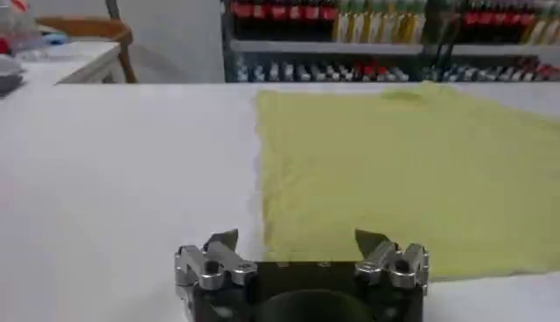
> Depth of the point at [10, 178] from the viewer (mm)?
Relative to the camera, the point at [10, 178] sits at a depth of 325 millimetres.
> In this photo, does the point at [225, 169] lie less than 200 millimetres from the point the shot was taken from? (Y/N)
N
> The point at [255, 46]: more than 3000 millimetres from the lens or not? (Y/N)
N
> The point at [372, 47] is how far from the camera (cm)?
The point at [372, 47] sits 130.9 centimetres from the camera.
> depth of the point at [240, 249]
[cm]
In camera coordinates, the point at [240, 249] has a depth of 25.7 centimetres.
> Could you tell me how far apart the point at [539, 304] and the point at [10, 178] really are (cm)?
As the crow flies, the point at [539, 304] to the point at [10, 178] is 52.8 centimetres.
